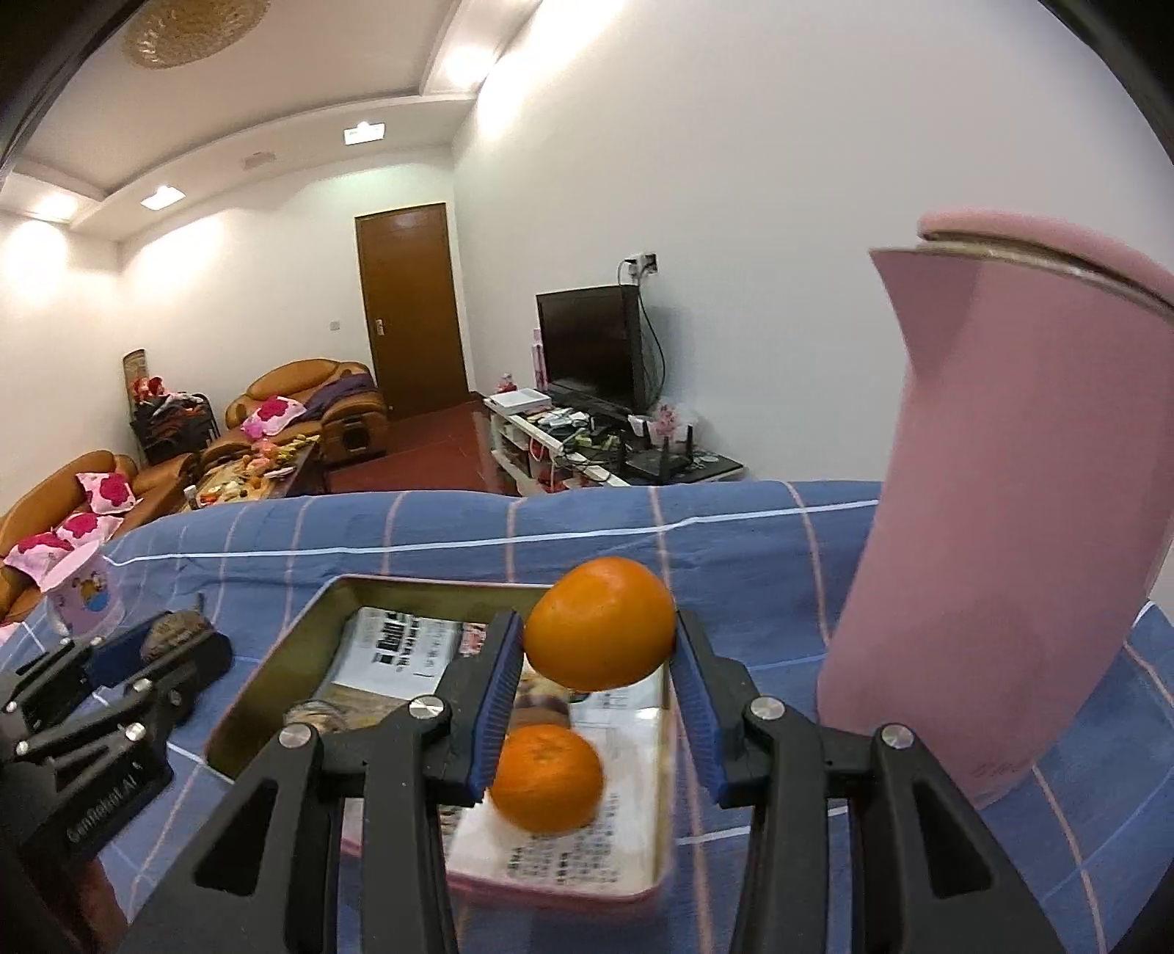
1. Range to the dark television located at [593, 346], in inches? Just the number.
64.9
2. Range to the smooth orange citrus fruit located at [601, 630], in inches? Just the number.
4.1
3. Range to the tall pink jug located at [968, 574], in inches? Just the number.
3.9
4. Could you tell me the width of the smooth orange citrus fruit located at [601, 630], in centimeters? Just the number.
3.8
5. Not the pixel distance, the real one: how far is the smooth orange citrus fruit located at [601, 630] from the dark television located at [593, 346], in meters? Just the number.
1.670
